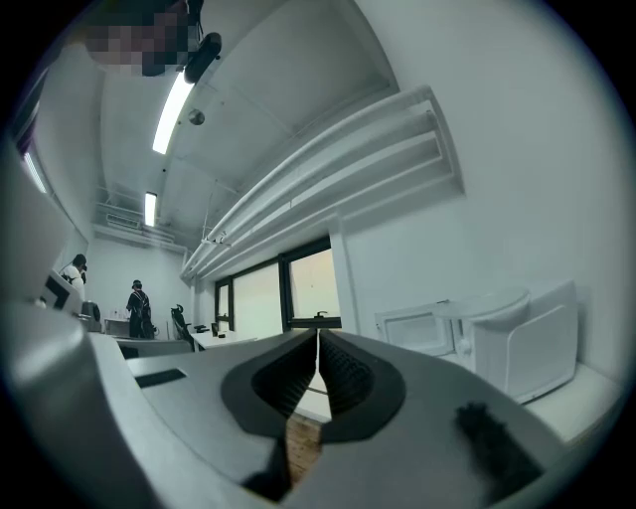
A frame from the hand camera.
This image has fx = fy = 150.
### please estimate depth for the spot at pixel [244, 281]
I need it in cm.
roughly 253.6 cm

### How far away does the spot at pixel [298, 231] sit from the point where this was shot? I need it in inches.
roughly 57.8 in

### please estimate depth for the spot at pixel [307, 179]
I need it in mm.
roughly 1080 mm

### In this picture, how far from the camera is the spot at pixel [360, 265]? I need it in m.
roughly 1.067 m

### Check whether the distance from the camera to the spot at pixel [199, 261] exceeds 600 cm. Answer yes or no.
no

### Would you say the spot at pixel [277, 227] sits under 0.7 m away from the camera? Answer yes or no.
no

